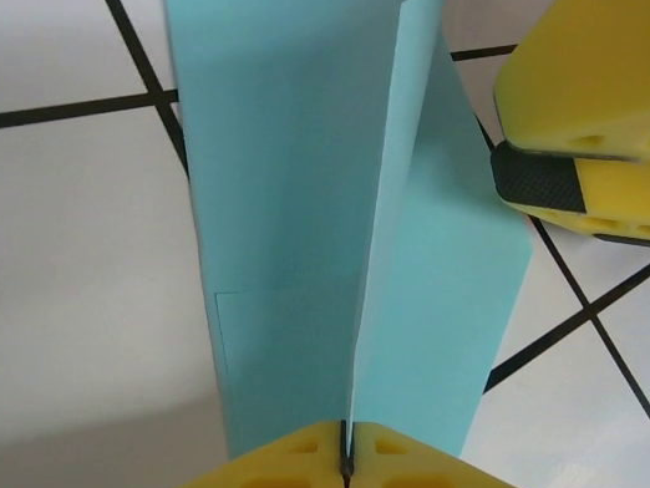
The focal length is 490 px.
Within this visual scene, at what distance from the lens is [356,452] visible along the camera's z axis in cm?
7.6

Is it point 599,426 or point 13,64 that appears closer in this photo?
point 13,64

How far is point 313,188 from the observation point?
0.428 ft

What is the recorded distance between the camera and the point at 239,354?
0.106m

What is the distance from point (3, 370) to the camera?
8.9cm

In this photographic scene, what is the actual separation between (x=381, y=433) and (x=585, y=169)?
0.086 meters

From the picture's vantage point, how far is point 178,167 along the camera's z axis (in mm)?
119

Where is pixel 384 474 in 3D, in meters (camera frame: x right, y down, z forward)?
(0.009, 0.034, 0.070)

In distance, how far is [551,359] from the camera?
0.139 metres

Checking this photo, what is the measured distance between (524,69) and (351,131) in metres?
0.063

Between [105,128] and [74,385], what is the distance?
0.192 feet

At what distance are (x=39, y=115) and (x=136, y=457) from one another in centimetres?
7.7

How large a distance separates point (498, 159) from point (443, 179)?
24 millimetres

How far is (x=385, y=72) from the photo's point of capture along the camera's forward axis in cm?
15.3

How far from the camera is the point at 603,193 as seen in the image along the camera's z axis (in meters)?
0.120

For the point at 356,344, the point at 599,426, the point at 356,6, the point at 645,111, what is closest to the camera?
the point at 645,111

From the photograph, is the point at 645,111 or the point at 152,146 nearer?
the point at 645,111

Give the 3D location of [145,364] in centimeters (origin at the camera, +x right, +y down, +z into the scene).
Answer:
(-3.6, 2.4, 9.8)

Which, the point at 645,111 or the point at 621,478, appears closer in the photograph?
the point at 645,111

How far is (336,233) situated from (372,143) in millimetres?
31

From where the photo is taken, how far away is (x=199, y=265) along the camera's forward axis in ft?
0.364

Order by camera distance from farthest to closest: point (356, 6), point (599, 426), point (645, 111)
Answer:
point (356, 6) > point (599, 426) > point (645, 111)

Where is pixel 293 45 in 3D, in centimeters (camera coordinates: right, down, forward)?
(-0.9, -5.9, 14.9)
